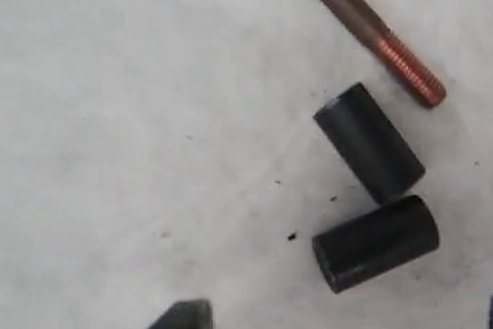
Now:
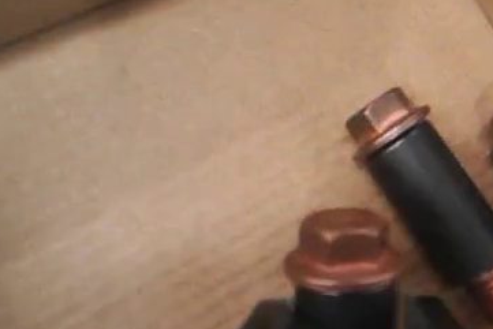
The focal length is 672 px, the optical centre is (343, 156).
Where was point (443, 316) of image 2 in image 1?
on the gripper
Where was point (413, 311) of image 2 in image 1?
on the gripper
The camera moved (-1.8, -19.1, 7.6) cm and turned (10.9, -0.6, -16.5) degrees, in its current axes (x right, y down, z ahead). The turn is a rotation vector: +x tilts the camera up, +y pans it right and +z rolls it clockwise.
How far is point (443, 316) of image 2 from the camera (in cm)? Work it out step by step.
Match in image 1: it moves with the camera, so can't triangulate
Depth: about 10.5 cm
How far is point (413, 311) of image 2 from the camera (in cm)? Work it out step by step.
Match in image 1: it moves with the camera, so can't triangulate
Depth: about 10.8 cm
